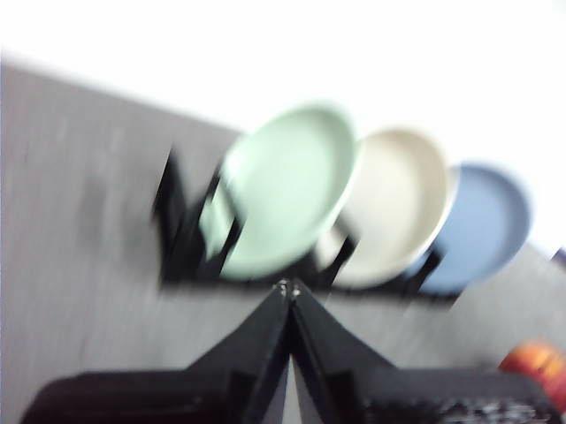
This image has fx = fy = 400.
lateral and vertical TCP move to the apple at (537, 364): Right by 25.2 cm; down by 21.6 cm
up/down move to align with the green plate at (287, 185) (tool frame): Down by 5.2 cm
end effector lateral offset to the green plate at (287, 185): Left by 0.2 cm
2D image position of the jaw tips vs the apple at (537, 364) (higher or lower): Higher
